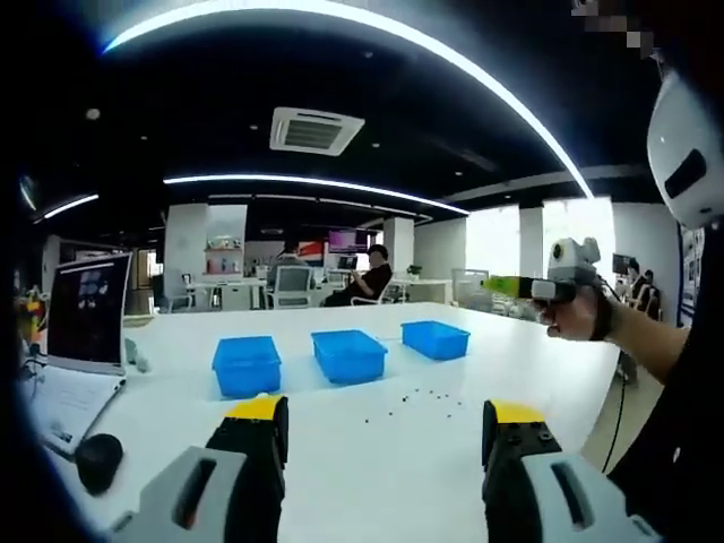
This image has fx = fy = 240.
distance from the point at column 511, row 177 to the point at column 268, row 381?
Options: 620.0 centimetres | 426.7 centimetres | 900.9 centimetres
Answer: 426.7 centimetres
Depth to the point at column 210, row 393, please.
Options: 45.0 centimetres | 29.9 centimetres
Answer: 29.9 centimetres
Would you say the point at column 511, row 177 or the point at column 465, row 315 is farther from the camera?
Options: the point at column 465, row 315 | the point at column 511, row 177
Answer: the point at column 511, row 177
